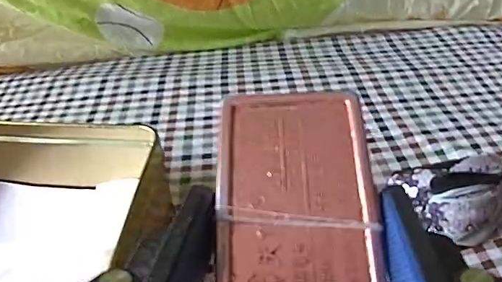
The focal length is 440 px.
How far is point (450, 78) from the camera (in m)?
0.37
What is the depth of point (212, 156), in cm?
28.5
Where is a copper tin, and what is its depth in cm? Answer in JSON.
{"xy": [298, 231], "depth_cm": 10.6}
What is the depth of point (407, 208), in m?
0.10
